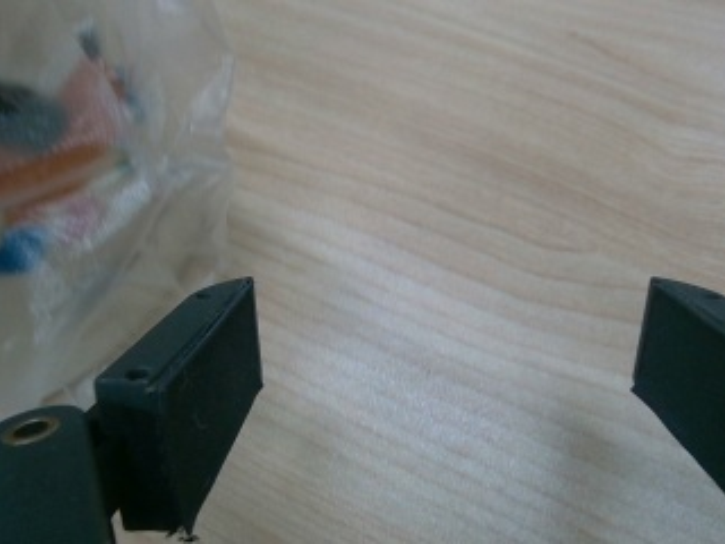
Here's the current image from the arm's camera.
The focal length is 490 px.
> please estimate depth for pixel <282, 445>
It's about 128 mm away.
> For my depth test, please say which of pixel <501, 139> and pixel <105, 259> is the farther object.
I think pixel <501, 139>.
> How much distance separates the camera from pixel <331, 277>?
About 148 mm.
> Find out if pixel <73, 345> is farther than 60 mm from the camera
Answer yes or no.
Yes
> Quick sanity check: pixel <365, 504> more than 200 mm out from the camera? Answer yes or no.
No
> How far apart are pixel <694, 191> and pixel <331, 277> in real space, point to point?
My estimate is 116 mm.
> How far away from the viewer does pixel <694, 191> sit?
Around 146 mm.
